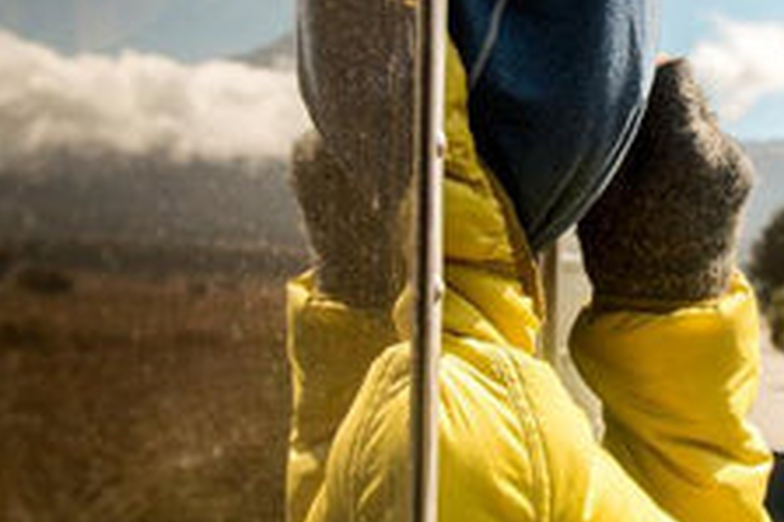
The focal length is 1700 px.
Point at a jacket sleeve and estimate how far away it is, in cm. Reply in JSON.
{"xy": [687, 418], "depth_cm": 98.0}
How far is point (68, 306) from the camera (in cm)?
54.5
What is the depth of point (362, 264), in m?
0.766
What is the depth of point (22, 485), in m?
0.524
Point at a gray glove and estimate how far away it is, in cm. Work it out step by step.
Pixel: (670, 201)
Endpoints: (645, 299), (687, 64)
Size in pixels = √((687 - 645)² + (299 - 64)²) = 239 px
Actual size ≈ 14.0 cm
Distance = focal length × actual size / size in pixels = 1700 × 14.0 / 239 = 99.6 cm
